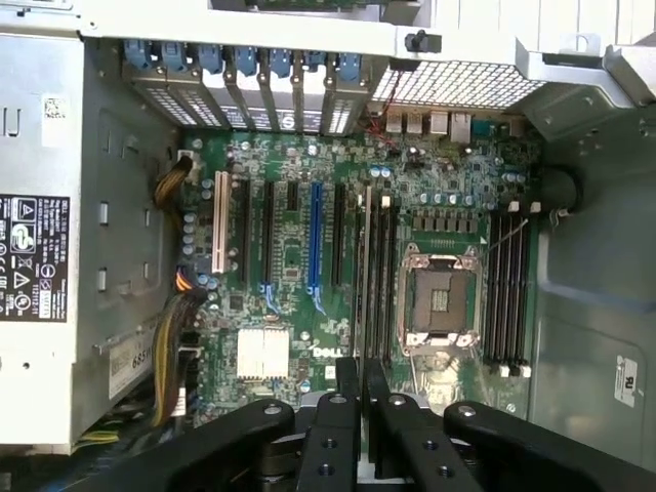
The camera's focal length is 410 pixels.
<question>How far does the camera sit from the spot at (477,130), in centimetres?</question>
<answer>Approximately 35.9 cm.</answer>
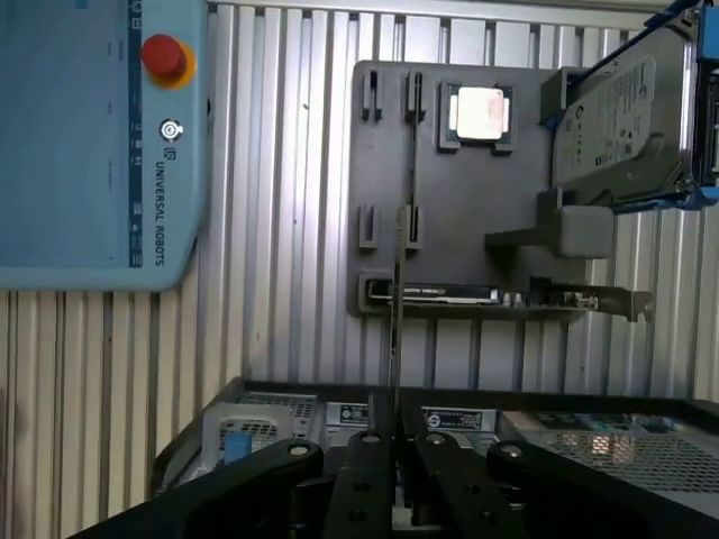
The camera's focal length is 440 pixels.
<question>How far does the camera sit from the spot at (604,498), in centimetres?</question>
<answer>Approximately 8.3 cm.</answer>
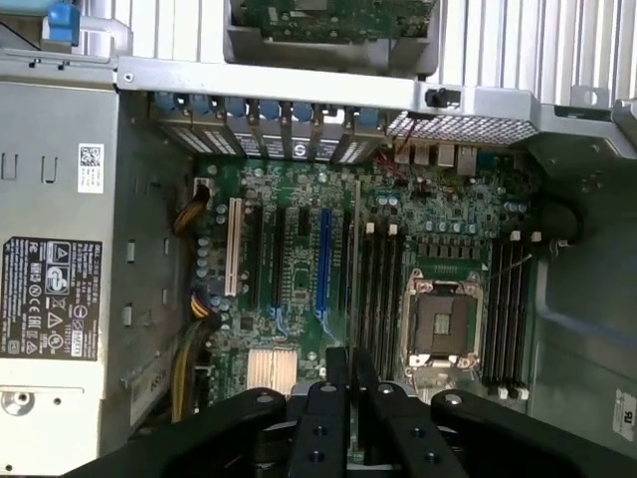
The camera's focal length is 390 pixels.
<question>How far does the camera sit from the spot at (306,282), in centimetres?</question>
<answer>Approximately 36.0 cm.</answer>
